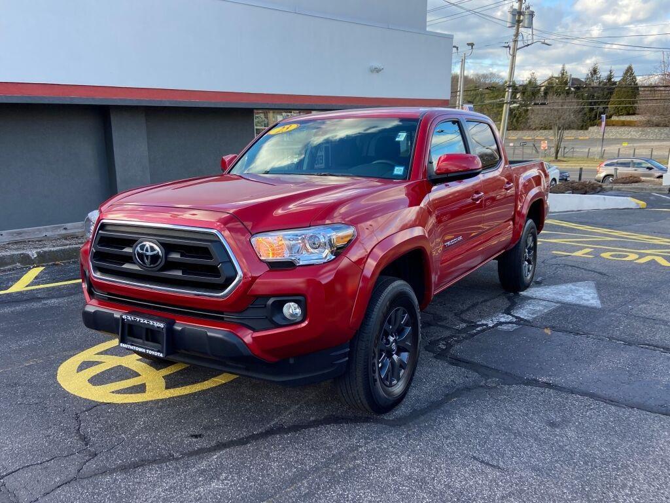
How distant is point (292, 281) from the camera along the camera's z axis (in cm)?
289

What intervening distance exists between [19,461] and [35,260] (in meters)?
6.19

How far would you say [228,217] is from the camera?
2.98 meters

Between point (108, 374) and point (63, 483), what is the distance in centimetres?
141

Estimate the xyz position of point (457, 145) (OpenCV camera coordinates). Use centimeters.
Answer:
(108, -93, 491)

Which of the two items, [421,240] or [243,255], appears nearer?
[243,255]

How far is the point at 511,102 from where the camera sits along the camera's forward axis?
3894cm

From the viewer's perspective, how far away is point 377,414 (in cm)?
350

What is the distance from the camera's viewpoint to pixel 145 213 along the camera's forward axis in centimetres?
322

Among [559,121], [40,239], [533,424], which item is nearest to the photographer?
[533,424]

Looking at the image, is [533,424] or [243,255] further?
[533,424]

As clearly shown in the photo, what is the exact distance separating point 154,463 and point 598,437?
2578mm

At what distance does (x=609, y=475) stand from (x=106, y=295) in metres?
3.06

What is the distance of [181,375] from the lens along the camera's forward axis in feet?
13.8

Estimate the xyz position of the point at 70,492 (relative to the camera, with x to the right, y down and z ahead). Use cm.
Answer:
(-133, 121, 279)

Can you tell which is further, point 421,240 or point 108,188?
point 108,188

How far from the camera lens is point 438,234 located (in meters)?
4.14

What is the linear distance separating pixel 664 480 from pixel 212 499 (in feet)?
7.62

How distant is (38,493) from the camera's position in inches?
110

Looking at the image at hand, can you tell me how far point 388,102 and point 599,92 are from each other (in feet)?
245

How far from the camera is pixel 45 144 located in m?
11.1

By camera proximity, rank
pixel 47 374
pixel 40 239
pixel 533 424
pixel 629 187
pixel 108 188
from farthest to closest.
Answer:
pixel 629 187
pixel 108 188
pixel 40 239
pixel 47 374
pixel 533 424

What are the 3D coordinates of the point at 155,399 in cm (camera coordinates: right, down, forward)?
(-123, 101, 379)
